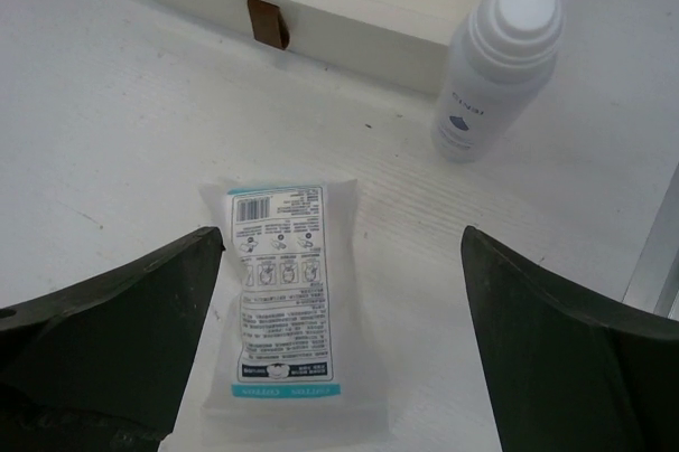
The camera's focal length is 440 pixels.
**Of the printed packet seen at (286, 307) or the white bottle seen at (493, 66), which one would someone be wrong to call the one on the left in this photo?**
The white bottle.

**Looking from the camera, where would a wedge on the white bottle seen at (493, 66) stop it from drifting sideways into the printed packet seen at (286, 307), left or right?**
Left.

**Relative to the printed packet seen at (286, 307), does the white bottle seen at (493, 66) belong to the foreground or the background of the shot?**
The foreground.

